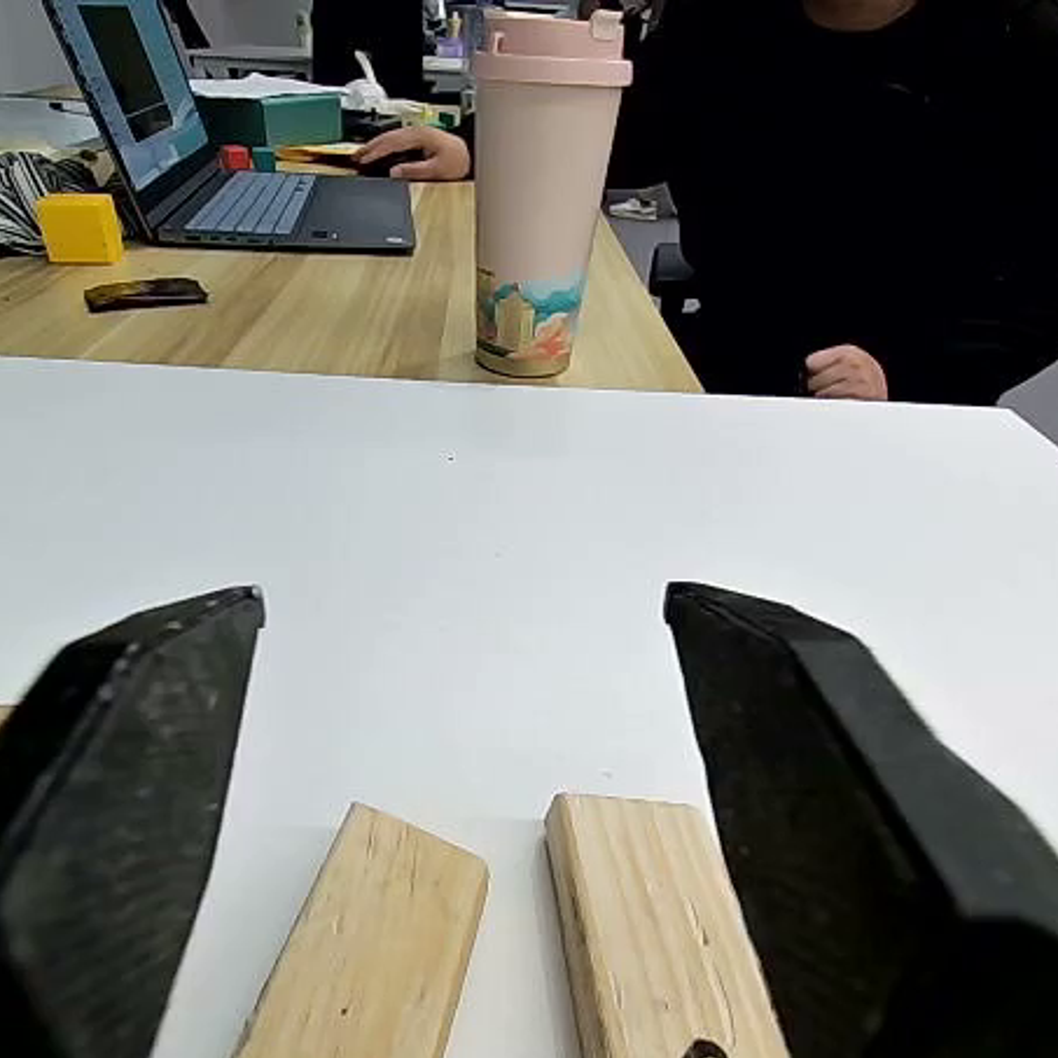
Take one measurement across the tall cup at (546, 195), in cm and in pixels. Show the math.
Actual size ≈ 7.4 cm
Edge pixels: (475, 195), (603, 195)
Size in pixels = 603 - 475 = 128 px
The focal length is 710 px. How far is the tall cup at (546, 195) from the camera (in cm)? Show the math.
Depth = focal length * actual size / size in pixels = 710 * 7.4 / 128 = 41.0 cm
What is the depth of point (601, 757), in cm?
22.3
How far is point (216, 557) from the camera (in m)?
0.29
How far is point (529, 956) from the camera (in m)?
0.17
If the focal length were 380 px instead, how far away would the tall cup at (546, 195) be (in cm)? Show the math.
Depth = focal length * actual size / size in pixels = 380 * 7.4 / 128 = 22.0 cm
